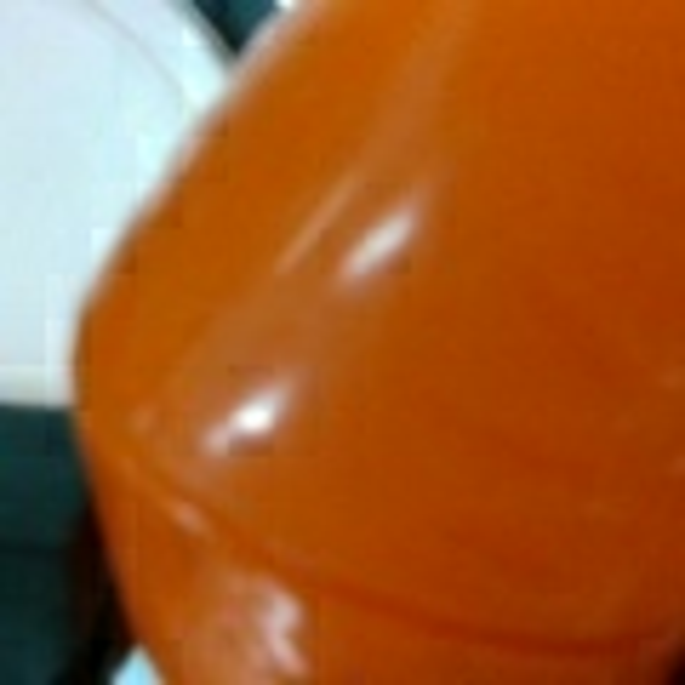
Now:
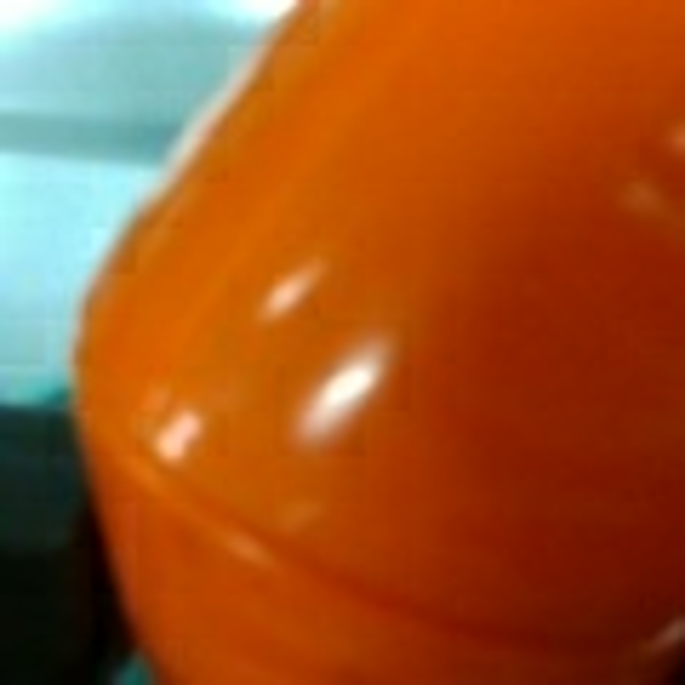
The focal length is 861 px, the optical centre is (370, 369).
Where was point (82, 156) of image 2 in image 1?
out of view
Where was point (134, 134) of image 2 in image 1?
out of view
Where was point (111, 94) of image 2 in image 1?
out of view
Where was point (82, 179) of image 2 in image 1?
out of view
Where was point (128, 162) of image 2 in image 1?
out of view
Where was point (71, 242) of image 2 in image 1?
out of view
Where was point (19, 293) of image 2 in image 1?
out of view
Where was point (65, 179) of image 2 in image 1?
out of view
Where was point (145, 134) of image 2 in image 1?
out of view
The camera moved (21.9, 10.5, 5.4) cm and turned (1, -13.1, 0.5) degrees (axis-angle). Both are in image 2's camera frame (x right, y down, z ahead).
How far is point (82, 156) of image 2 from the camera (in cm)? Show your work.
In image 1: out of view, so can't triangulate
Depth by eye ~ 11.7 cm
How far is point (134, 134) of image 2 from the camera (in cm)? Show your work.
In image 1: out of view, so can't triangulate
Depth by eye ~ 11.3 cm
